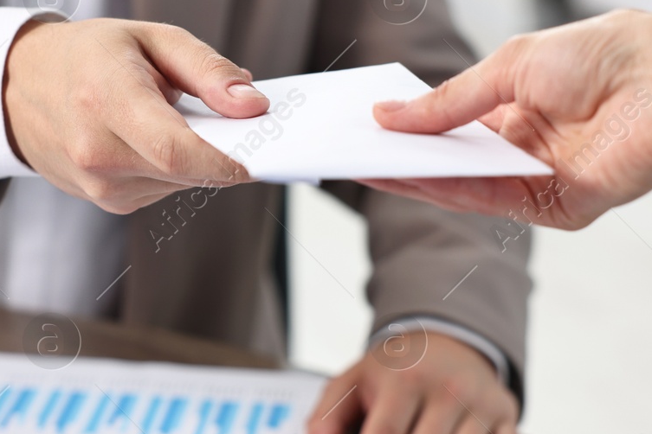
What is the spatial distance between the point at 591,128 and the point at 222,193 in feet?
1.62

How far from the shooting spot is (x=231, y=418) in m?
0.95

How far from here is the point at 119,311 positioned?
126 centimetres

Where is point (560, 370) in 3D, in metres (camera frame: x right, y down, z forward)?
(0.48, 0.31, 2.60)

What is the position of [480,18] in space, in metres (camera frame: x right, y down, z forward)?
(0.57, -0.74, 4.65)

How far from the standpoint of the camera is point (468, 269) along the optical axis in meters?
1.04

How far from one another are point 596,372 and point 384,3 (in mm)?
1506

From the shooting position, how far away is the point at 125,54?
0.75 meters

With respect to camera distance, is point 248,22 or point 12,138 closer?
point 12,138

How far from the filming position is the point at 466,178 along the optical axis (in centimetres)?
86

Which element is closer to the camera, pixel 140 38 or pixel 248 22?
pixel 140 38

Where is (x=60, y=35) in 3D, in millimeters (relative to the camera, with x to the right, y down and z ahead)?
(-173, -118, 792)

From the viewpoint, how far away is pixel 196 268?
1267mm

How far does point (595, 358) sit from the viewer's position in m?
2.64

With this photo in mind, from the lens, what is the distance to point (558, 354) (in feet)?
8.72

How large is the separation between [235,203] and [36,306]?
9.0 inches

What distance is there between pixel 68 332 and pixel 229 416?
20 cm

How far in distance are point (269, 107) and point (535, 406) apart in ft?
5.98

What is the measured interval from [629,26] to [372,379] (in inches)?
12.8

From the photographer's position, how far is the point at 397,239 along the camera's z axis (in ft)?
3.62

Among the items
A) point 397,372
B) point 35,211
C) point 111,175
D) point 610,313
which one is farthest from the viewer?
point 610,313

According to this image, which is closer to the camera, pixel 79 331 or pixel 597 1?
pixel 79 331

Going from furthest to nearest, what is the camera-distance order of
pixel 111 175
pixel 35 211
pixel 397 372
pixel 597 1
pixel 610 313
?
1. pixel 597 1
2. pixel 610 313
3. pixel 35 211
4. pixel 397 372
5. pixel 111 175
